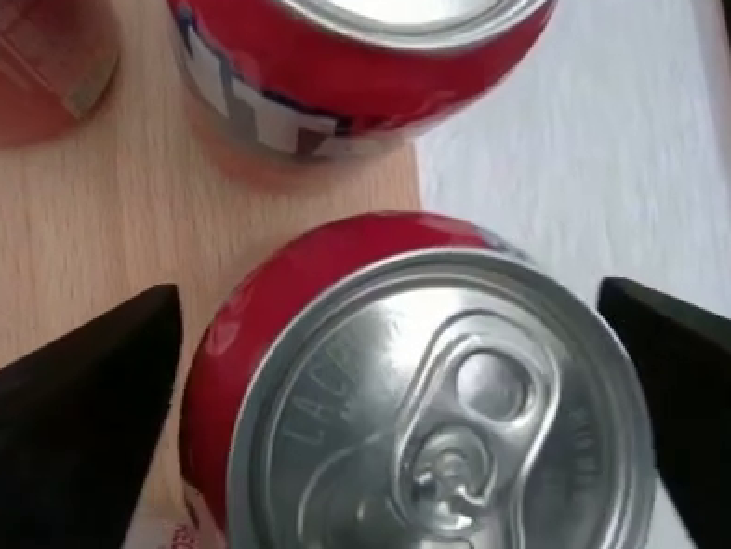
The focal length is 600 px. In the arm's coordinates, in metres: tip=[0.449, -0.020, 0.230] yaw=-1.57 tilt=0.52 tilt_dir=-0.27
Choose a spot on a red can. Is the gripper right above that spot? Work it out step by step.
Red can: pixel (436, 414)
Spot straight below the gripper: (388, 321)
Offset right in the image ≈ -0.004 m
Offset up in the image ≈ -0.009 m
Image right, in the arm's axes = (cos(yaw), sin(yaw)) = (cos(-1.57), sin(-1.57)) = (0.001, -1.000)
Image up, in the arm's axes = (-sin(yaw), cos(yaw)) = (1.000, 0.001)
Move = offset right × image right + offset up × image up = -0.004 × (0.001, -1.000) + (-0.009) × (1.000, 0.001) = (-0.009, 0.004) m
Target = tip + move = (0.449, -0.020) + (-0.009, 0.004) = (0.440, -0.016) m
Distance to move = √((-0.009)² + 0.004²) = 0.010 m
Lined up (within 0.02 m)? 0.010 < 0.02, so yes
